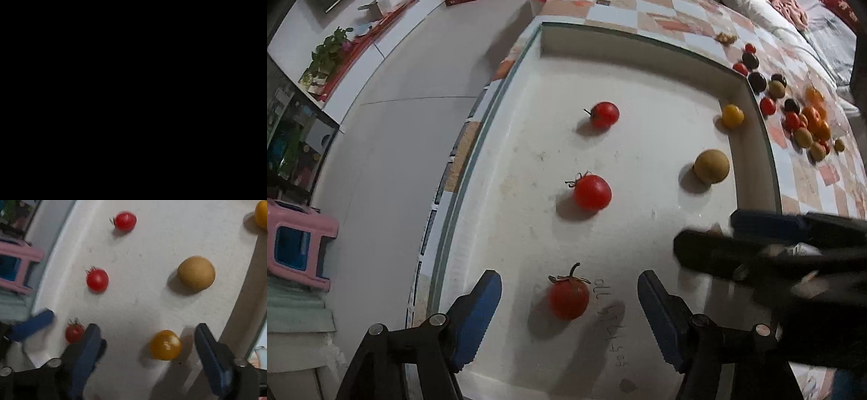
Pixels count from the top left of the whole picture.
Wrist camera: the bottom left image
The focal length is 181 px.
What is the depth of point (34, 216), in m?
1.32
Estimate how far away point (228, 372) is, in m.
0.07
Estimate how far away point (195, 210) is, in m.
0.15
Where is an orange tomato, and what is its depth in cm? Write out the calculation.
Location: (165, 345)
Opposite edges: (149, 343), (182, 346)
Apparent size = √((182 - 149)² + (346 - 343)²) = 33 px
Real size ≈ 2.4 cm
Distance = focal length × real size / apparent size = 181 × 2.4 / 33 = 13.2 cm
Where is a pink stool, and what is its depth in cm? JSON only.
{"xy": [7, 265], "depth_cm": 110.7}
